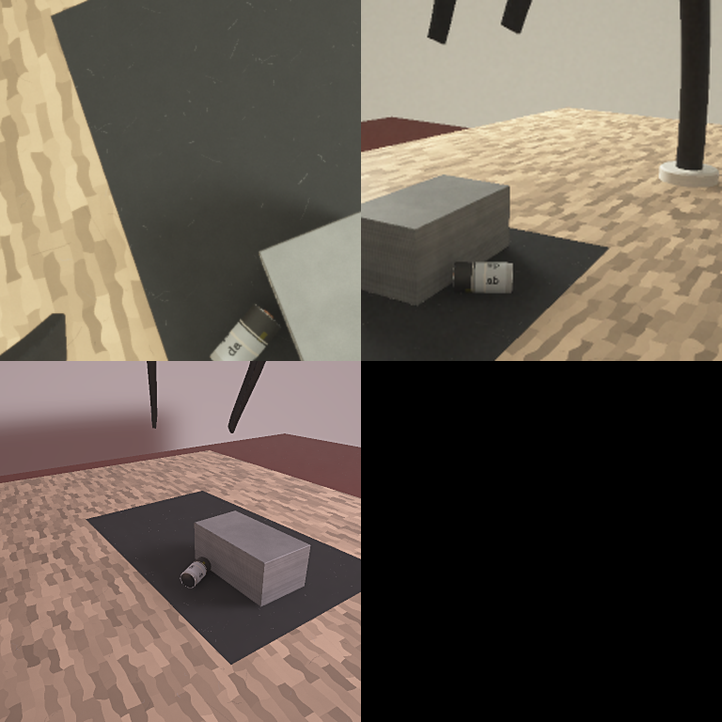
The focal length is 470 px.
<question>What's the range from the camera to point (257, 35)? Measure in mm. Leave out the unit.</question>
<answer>410</answer>
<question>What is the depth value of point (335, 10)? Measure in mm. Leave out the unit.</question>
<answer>402</answer>
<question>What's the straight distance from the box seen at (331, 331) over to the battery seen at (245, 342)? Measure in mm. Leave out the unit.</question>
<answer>69</answer>
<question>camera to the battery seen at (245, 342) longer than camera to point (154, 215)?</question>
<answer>no</answer>
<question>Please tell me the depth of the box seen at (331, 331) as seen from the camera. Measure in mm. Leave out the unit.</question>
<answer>272</answer>
